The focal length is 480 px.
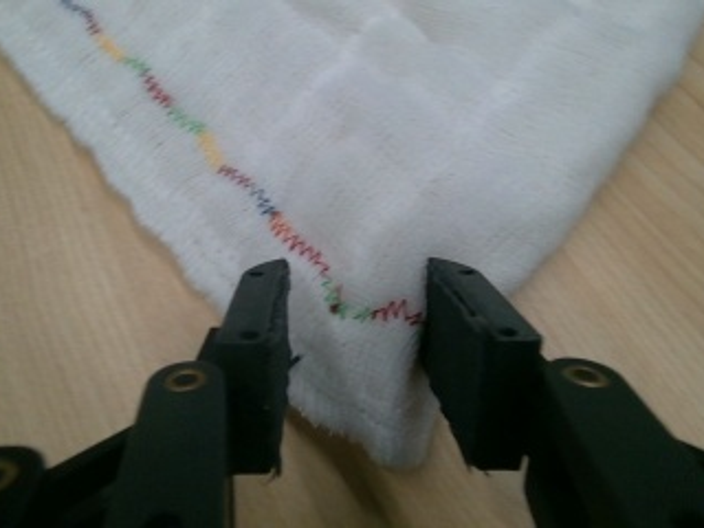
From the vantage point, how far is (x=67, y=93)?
0.431 ft

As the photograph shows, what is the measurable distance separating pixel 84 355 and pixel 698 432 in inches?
5.72

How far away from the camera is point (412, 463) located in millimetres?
98

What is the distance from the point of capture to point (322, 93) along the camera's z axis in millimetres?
129

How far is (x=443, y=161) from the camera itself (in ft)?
0.369

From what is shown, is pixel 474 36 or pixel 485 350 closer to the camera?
pixel 485 350

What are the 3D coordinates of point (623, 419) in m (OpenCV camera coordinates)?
(0.033, 0.019, 0.060)

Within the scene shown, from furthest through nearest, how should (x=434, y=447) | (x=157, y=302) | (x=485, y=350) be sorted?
(x=157, y=302) > (x=434, y=447) > (x=485, y=350)

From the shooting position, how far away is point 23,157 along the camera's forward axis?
0.129 m

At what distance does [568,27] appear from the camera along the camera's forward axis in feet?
0.489

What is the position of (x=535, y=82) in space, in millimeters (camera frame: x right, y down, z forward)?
(50, -50, 134)

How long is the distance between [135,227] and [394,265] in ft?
0.214

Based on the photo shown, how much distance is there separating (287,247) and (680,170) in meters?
0.120

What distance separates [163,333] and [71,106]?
0.073 metres

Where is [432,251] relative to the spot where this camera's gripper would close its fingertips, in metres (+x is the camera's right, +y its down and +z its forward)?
(0.016, -0.009, -0.013)

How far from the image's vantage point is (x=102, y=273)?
0.118 meters

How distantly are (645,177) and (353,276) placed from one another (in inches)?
3.95

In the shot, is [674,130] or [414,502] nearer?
[414,502]

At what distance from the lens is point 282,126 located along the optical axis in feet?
0.413

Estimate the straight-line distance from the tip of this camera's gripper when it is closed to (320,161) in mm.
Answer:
32

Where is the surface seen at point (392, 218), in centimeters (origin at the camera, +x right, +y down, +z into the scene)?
(0.8, -0.9, 10.0)

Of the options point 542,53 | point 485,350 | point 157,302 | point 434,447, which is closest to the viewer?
point 485,350

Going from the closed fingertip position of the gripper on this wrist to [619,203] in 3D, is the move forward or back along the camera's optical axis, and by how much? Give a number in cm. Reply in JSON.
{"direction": "forward", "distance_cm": 2.7}

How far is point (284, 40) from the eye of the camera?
141 millimetres

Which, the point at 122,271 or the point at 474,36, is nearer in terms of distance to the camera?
the point at 122,271

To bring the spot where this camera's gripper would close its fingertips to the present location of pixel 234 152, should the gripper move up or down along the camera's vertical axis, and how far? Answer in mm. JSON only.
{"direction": "up", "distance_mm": 35}

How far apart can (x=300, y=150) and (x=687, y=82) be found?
13.0 centimetres
